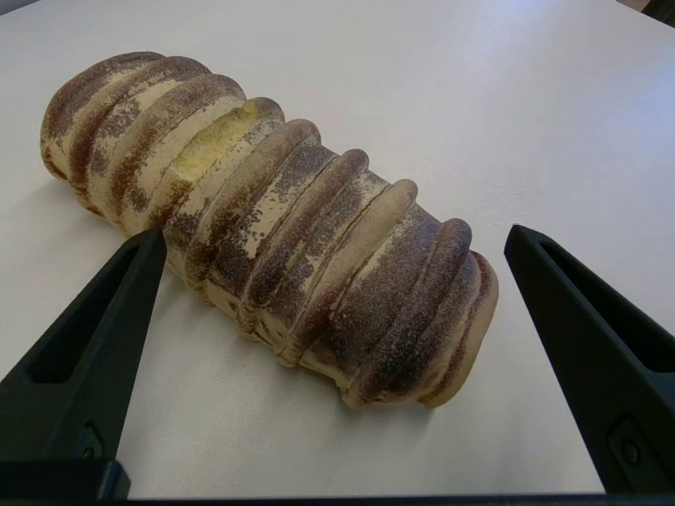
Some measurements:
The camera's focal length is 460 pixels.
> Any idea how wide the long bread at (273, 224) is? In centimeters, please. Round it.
6
